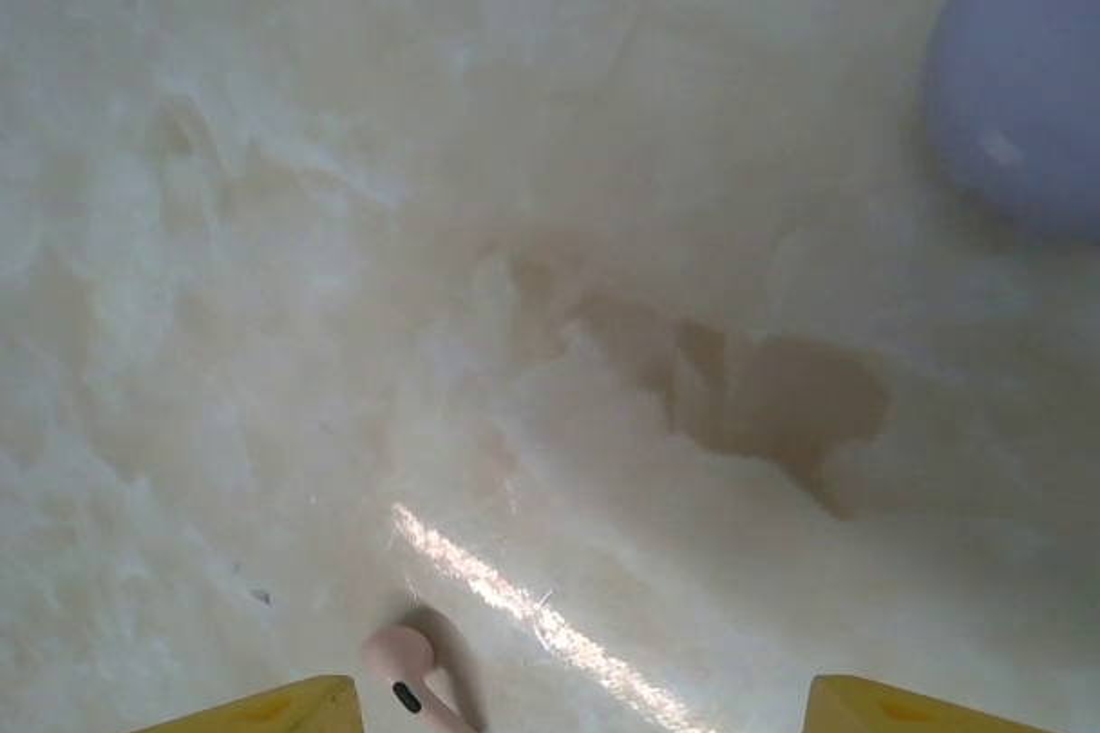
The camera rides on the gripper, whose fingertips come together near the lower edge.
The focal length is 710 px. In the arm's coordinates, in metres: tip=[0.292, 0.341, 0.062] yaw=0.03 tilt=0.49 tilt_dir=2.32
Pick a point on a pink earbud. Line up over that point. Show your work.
Pink earbud: pixel (400, 656)
Going straight down, the gripper lands at: (666, 599)
Error right in the image ≈ -0.054 m
Error up in the image ≈ -0.015 m
Image right, in the arm's axes = (cos(yaw), sin(yaw)) = (cos(0.03), sin(0.03)) = (1.000, 0.030)
Image up, in the arm's axes = (-sin(yaw), cos(yaw)) = (-0.030, 1.000)
Move = error right * image right + error up * image up = -0.054 * (1.000, 0.030) + (-0.015) * (-0.030, 1.000) = (-0.054, -0.017) m
Target = tip + move = (0.292, 0.341) + (-0.054, -0.017) = (0.238, 0.324) m
Distance to move = sqrt((-0.054)^2 + (-0.017)^2) = 0.057 m
Lined up already (within 0.02 m)? 0.057 >= 0.02, so no
